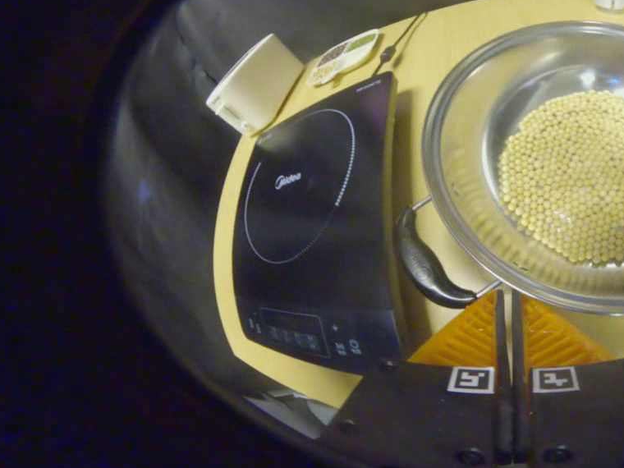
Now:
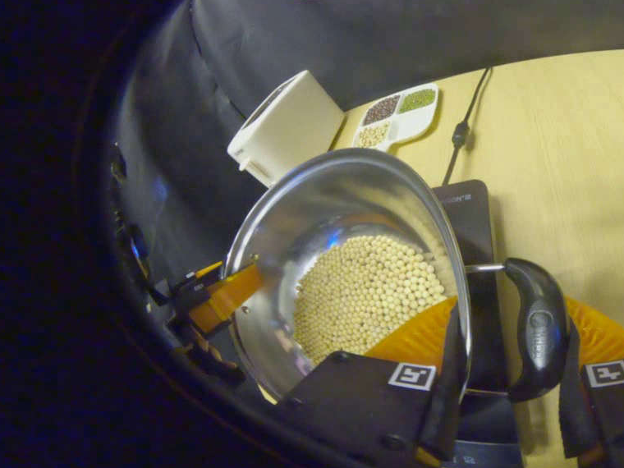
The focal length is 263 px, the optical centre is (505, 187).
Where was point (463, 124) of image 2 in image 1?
[391, 47]
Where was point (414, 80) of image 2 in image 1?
[361, 29]
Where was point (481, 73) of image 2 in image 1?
[415, 17]
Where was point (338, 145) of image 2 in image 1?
[297, 87]
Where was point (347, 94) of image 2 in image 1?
[306, 48]
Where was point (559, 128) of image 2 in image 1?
[467, 45]
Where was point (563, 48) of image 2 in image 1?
out of view
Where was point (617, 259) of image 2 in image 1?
hidden
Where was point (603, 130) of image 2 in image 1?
hidden
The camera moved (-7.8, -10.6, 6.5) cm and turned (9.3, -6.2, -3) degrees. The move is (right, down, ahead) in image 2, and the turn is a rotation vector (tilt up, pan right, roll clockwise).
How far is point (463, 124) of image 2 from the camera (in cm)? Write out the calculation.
Match in image 1: (391, 47)
Lens distortion: too large to triangulate
Depth by eye ~ 32.8 cm
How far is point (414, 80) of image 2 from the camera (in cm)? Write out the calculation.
Match in image 1: (361, 29)
Lens distortion: too large to triangulate
Depth by eye ~ 46.5 cm
